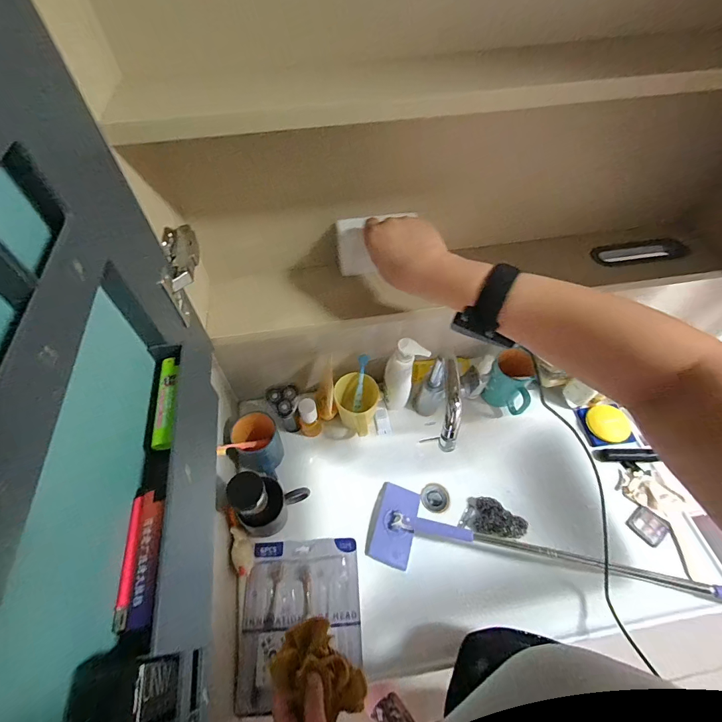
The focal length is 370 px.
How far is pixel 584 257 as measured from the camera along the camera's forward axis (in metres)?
0.669

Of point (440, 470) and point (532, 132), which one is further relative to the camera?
point (440, 470)

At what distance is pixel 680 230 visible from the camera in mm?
561

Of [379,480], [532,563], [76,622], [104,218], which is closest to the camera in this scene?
[76,622]

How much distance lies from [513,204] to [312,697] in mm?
808

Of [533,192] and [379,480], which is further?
[379,480]

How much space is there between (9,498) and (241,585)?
1.810 ft

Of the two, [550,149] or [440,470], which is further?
[440,470]

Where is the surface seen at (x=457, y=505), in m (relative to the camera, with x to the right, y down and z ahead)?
(0.213, 0.320, 0.850)

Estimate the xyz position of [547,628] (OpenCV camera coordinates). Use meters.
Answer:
(0.295, 0.423, 0.615)

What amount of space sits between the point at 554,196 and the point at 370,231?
45.8 centimetres

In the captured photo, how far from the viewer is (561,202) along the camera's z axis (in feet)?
2.213

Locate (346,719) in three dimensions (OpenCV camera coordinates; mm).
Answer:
(-42, 966, 1033)

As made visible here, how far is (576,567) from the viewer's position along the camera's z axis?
2.171ft

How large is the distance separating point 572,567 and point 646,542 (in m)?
0.138

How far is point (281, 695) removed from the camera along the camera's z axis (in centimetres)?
41.4

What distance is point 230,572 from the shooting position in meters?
0.595

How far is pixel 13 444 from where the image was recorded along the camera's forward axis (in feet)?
0.515

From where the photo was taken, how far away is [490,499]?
0.837 meters

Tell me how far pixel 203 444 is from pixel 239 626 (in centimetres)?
43.1

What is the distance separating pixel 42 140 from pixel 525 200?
723 mm

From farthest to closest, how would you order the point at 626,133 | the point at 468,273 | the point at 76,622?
the point at 626,133
the point at 468,273
the point at 76,622

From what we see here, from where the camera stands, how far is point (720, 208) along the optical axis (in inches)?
20.30
